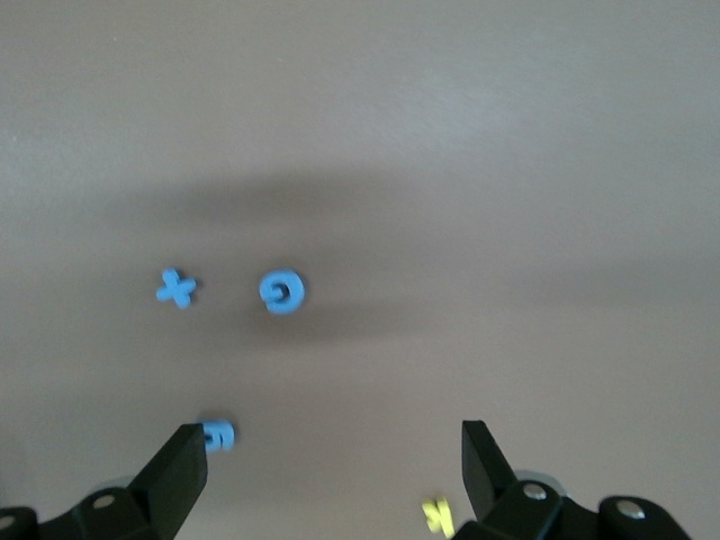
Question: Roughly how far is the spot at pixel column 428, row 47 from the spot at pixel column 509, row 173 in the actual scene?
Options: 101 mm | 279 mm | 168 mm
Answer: 101 mm

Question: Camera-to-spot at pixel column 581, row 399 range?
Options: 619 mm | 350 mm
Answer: 350 mm

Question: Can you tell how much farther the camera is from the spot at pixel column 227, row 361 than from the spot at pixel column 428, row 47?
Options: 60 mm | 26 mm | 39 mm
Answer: 60 mm

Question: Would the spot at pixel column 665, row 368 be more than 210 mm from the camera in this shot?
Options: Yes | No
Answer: Yes

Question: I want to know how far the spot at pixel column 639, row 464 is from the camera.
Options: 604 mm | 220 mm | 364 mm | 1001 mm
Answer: 364 mm

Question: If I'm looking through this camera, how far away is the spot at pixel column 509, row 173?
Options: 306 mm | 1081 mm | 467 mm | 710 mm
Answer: 306 mm

